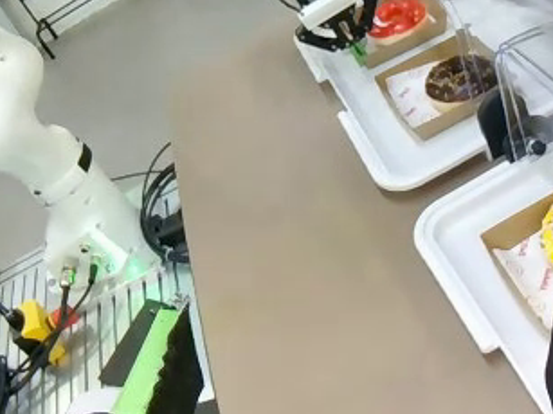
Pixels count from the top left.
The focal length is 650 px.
the surface at (x=276, y=301) z distance from camera - 70 cm.
dist the surface at (x=460, y=177) to the surface at (x=508, y=396) - 27 cm.
depth to the surface at (x=253, y=130) - 93 cm.
shallower of the surface at (x=460, y=123) and the surface at (x=544, y=326) - The surface at (x=544, y=326).
